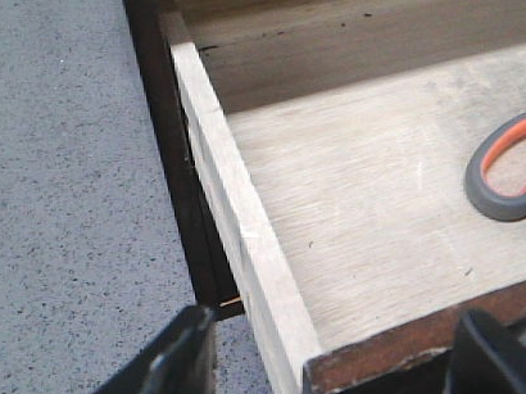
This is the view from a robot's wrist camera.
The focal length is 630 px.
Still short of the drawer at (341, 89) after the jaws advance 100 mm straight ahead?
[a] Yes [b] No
a
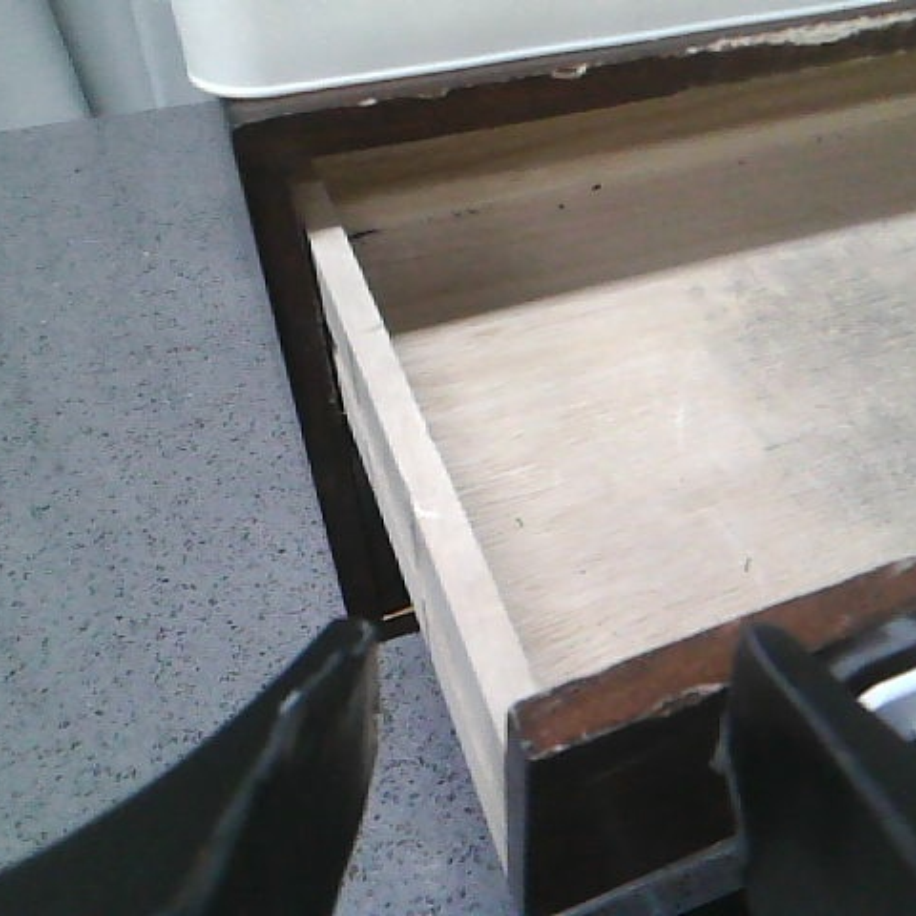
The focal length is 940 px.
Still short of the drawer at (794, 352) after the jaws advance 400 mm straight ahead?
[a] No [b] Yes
a
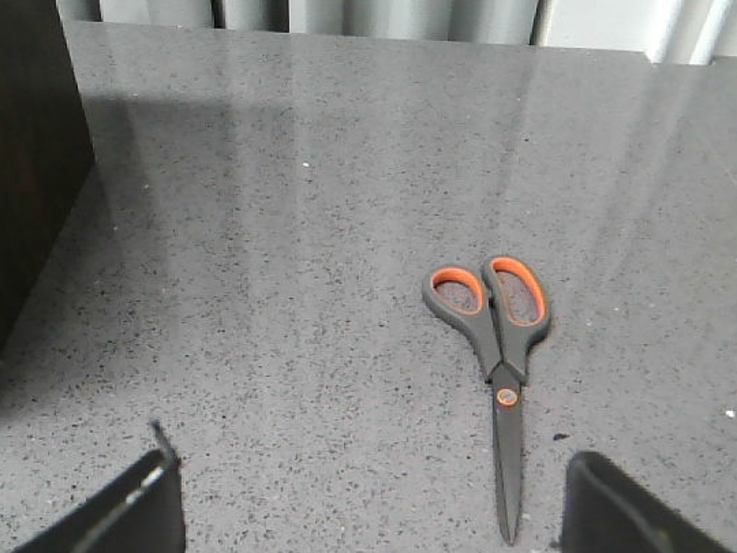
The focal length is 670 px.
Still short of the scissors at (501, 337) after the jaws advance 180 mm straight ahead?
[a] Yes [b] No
a
